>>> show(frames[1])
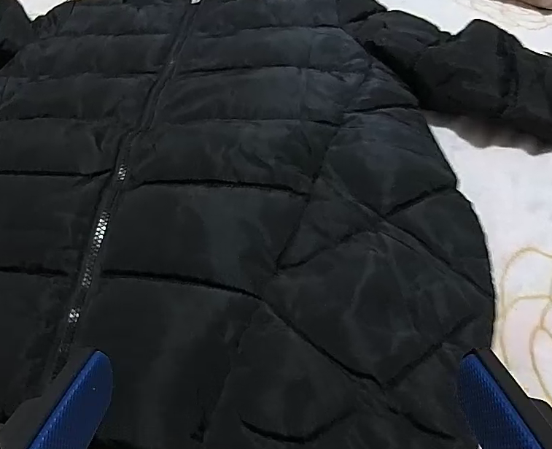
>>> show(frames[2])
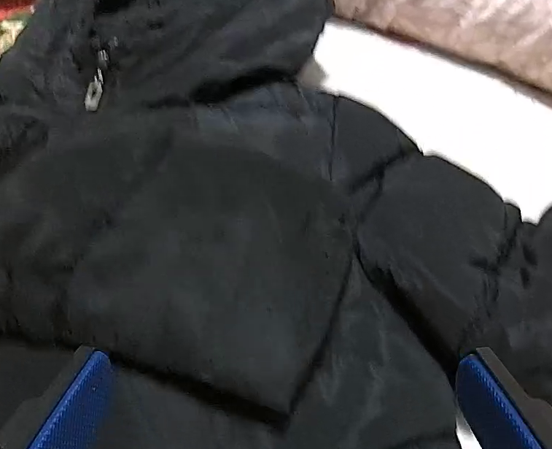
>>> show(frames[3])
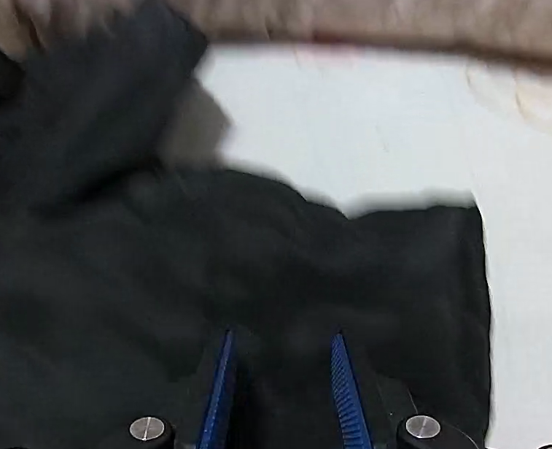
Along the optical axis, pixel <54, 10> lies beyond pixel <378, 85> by 0.050 m.
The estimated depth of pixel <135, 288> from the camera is 0.177 m.
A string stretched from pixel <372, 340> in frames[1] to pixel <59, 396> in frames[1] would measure 0.168 m.
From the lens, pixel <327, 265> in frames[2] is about 0.205 m away.
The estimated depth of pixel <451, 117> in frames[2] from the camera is 0.378 m.
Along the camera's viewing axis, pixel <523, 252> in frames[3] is 0.209 m out.
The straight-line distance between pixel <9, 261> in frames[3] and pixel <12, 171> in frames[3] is 0.065 m.
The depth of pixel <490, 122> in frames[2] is 0.381 m.
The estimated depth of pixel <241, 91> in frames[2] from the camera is 0.295 m.
